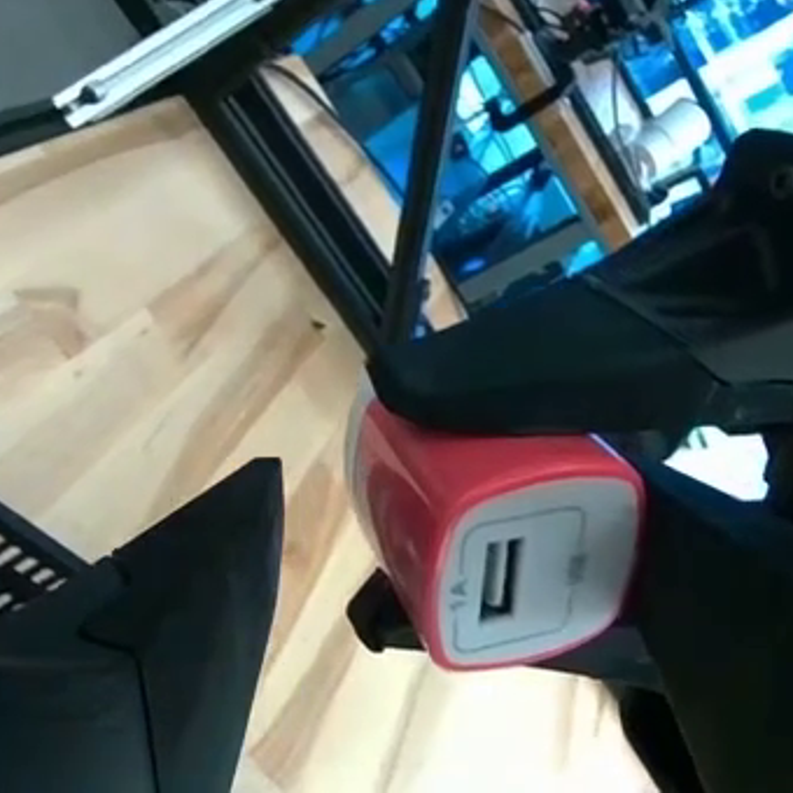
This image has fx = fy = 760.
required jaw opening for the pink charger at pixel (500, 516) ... 4 cm
